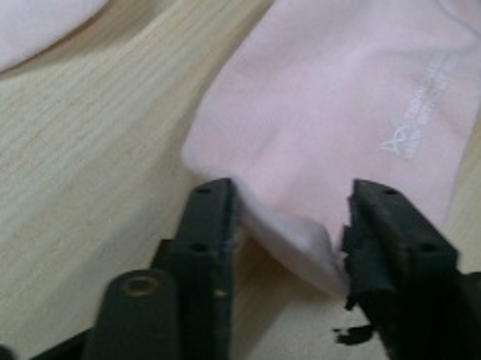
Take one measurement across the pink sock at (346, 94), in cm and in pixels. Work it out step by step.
True span ≈ 8.5 cm
Opposite edges: (232, 58), (469, 134)
Span in pixels = √((469 - 232)² + (134 - 58)²) = 249 px
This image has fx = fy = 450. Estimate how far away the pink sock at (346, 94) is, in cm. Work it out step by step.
Distance from the camera = focal length · true span / span in pixels = 450 · 8.5 / 249 = 15.4 cm
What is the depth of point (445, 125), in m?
0.15
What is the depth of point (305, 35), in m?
0.14
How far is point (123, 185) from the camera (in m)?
0.12
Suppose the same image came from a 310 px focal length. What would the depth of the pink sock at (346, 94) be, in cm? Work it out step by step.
Distance from the camera = focal length · true span / span in pixels = 310 · 8.5 / 249 = 10.6 cm
